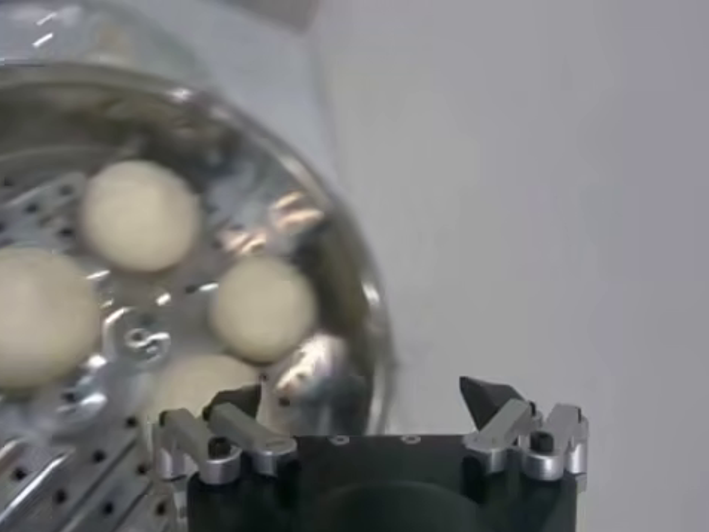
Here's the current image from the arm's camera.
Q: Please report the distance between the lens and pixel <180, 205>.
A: 30.5 cm
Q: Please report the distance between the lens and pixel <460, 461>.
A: 15.1 cm
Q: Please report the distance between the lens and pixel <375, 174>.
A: 67.0 cm
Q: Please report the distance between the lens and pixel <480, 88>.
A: 54.5 cm
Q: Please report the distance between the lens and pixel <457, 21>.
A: 58.0 cm
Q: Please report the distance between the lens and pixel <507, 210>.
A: 50.5 cm
